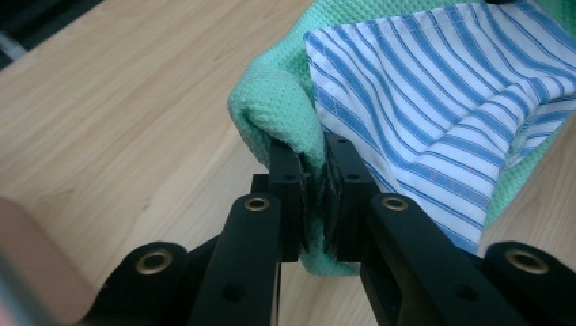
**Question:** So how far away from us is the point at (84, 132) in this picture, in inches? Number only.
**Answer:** 10.6

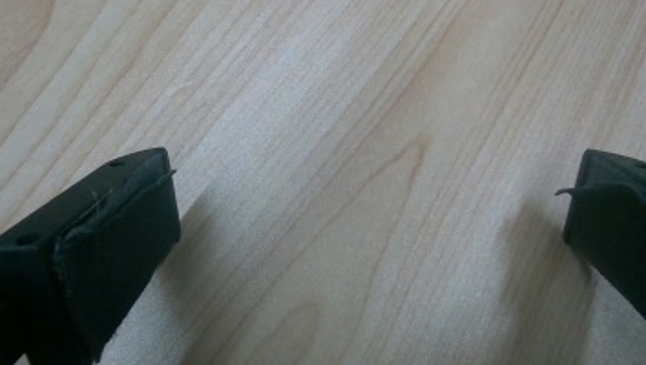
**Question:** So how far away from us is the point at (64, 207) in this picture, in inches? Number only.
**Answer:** 2.5

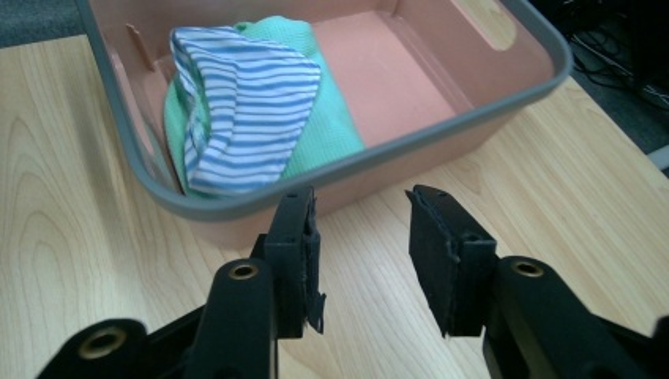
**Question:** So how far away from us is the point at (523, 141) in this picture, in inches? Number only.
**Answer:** 11.9

